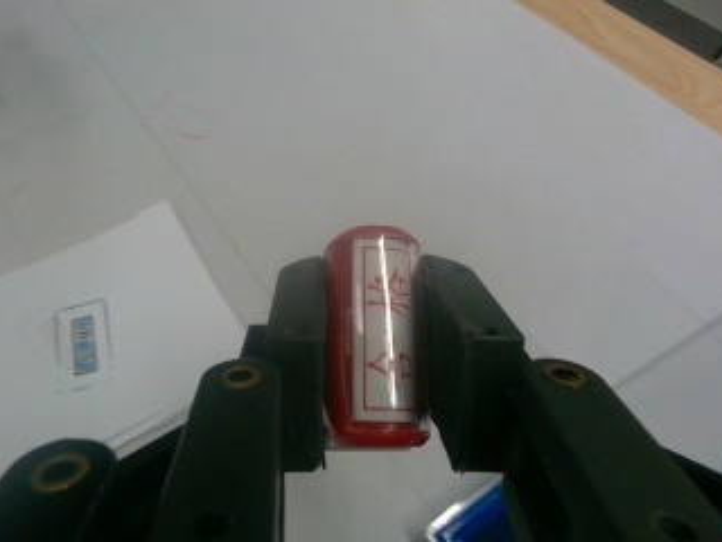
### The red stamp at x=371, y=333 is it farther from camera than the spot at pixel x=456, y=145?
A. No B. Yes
A

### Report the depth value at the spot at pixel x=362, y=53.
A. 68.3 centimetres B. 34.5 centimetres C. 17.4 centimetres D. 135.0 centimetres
B

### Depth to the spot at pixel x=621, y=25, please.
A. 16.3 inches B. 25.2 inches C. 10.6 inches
A

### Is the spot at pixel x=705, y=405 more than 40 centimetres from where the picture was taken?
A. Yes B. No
B

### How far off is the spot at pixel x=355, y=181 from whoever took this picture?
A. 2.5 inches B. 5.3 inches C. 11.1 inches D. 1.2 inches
C

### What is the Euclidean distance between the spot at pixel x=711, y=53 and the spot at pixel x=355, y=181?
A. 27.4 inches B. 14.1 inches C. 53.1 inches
C

